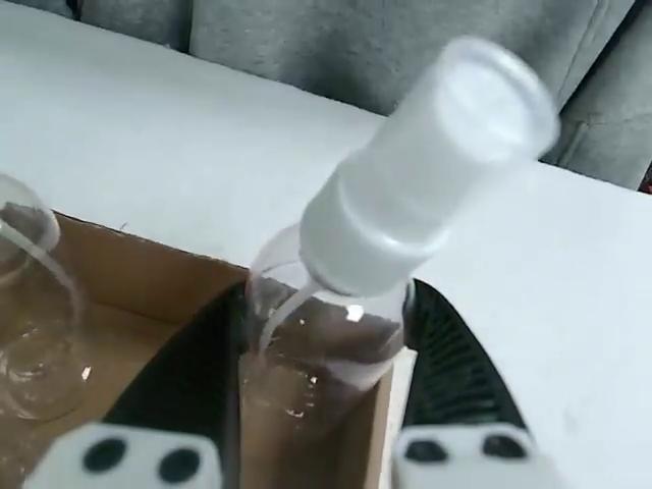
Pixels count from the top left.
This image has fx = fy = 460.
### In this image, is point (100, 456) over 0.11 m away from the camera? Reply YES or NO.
NO

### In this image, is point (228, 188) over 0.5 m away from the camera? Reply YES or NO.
NO

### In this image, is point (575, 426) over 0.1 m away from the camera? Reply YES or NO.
YES

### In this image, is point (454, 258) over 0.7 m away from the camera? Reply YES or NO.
NO

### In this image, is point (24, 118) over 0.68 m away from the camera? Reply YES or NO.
NO

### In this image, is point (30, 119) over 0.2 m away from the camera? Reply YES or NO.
YES

